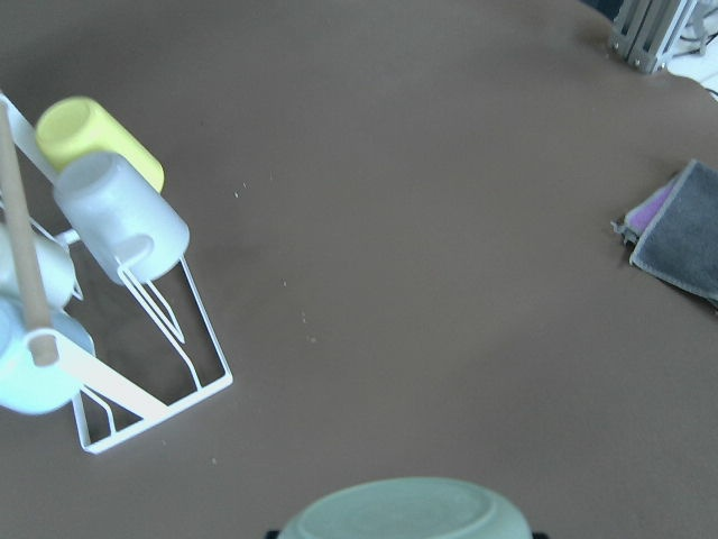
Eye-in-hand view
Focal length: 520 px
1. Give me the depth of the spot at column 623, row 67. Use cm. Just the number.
58.9
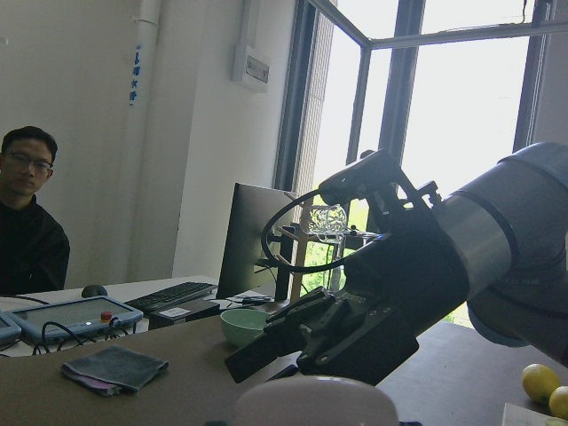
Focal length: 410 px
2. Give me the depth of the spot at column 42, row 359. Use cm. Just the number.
68.4
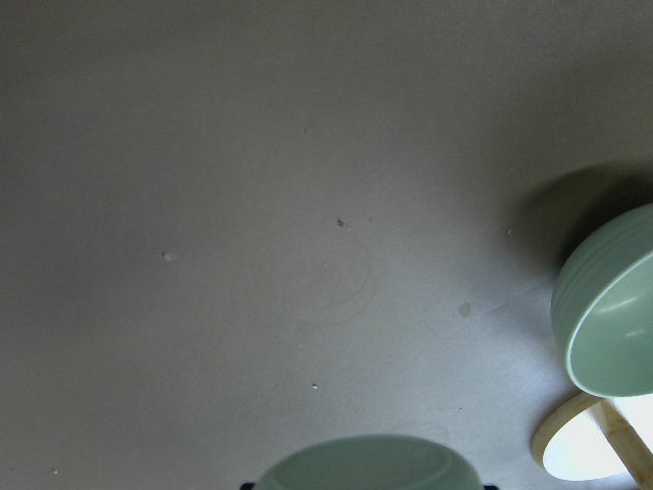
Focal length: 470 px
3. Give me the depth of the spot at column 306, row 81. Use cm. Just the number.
20.9
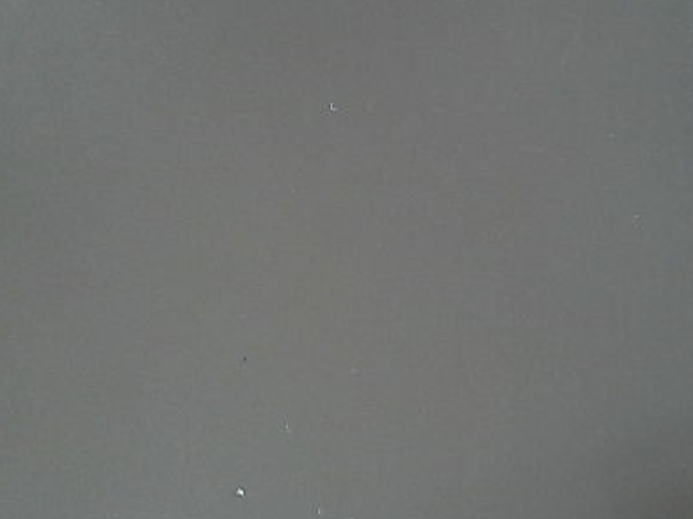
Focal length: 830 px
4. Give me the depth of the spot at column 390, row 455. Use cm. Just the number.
37.4
